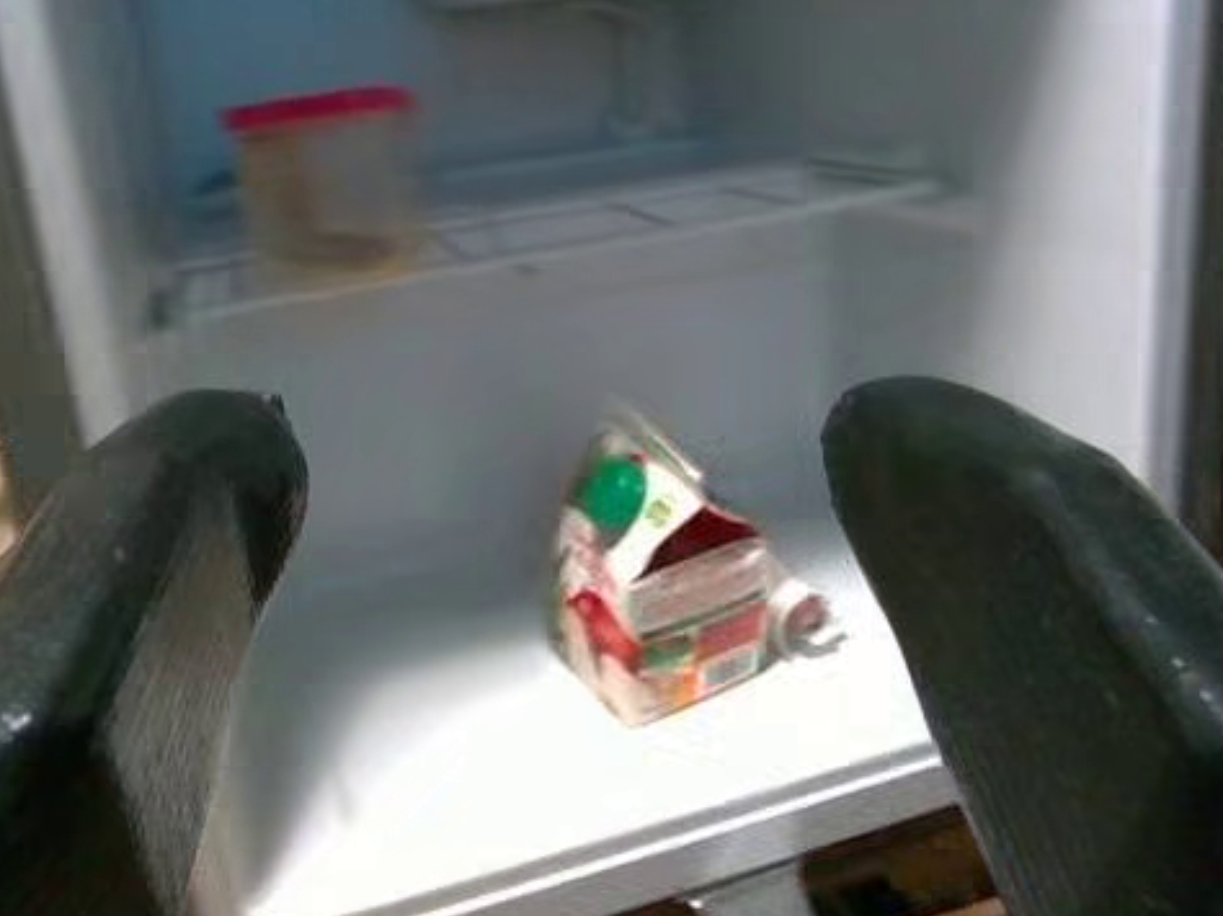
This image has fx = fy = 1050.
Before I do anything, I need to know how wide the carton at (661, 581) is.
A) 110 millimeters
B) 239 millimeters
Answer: A
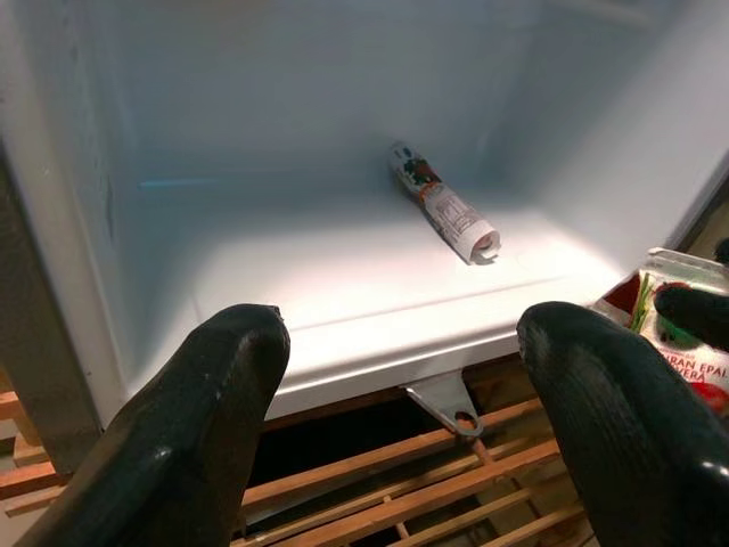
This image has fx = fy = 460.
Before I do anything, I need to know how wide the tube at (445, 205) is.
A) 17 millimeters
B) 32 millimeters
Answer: B
